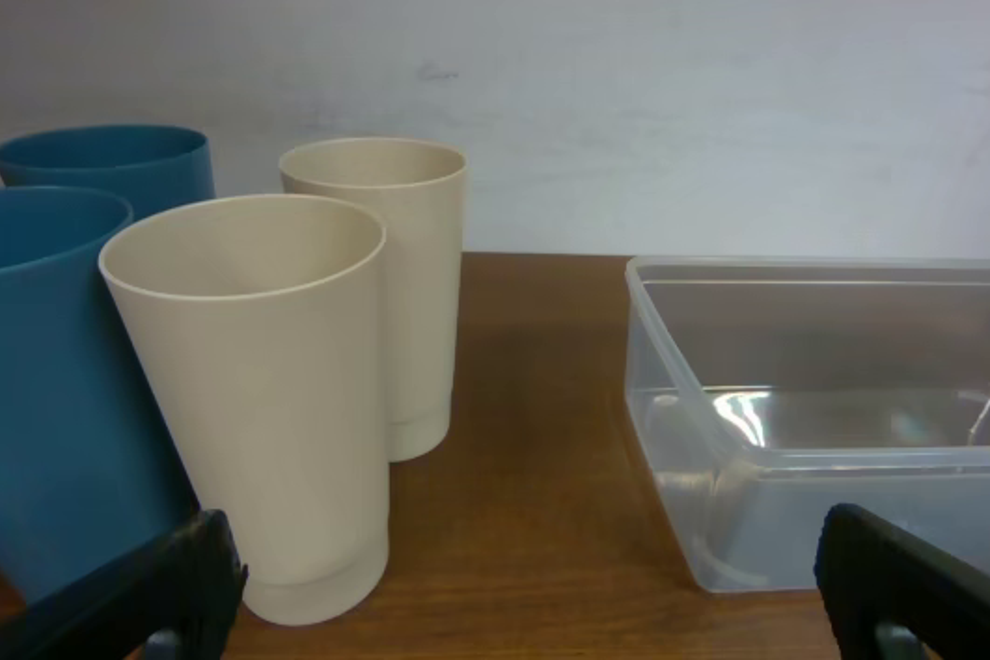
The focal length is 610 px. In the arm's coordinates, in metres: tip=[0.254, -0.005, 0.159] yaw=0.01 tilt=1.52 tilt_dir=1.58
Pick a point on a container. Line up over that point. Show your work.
Container: pixel (899, 388)
Going straight down, the gripper lands: below the image
Offset right in the image ~ 0.283 m
Offset up in the image ~ 0.302 m
Image right, in the arm's axes = (cos(yaw), sin(yaw)) = (cos(0.01), sin(0.01)) = (1.000, 0.010)
Image up, in the arm's axes = (-sin(yaw), cos(yaw)) = (-0.010, 1.000)
Move = offset right * image right + offset up * image up = 0.283 * (1.000, 0.010) + 0.302 * (-0.010, 1.000) = (0.280, 0.305) m
Goal = tip + move = (0.254, -0.005) + (0.280, 0.305) = (0.534, 0.300) m
Length of the move = sqrt(0.280**2 + 0.305**2) = 0.414 m
Lined up already (within 0.02 m)? 0.414 >= 0.02, so no
